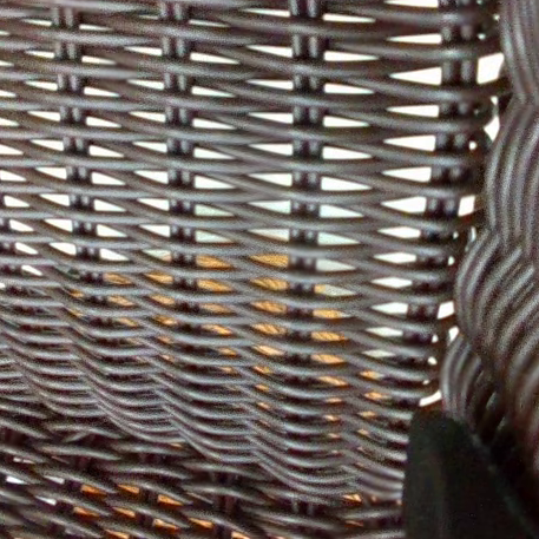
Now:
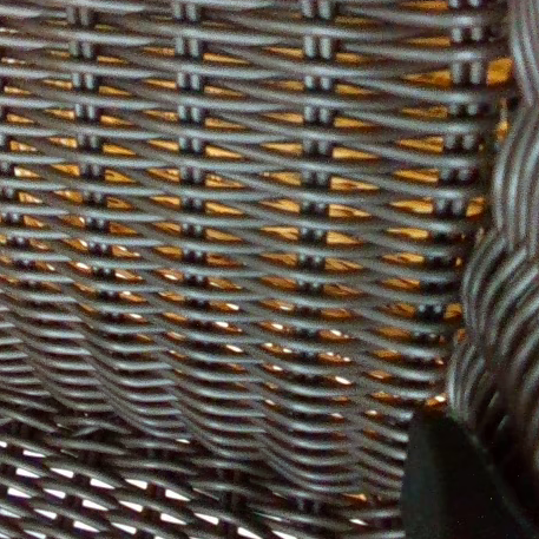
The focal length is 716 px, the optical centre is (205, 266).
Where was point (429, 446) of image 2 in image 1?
on the gripper
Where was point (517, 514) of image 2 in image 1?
on the gripper
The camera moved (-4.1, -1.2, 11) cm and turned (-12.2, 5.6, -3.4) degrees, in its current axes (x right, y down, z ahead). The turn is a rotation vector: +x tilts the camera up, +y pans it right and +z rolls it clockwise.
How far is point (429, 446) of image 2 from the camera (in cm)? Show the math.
In image 1: it moves with the camera, so can't triangulate
Estimated depth ≈ 11.0 cm
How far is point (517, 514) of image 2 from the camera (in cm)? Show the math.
In image 1: it moves with the camera, so can't triangulate
Estimated depth ≈ 9.1 cm
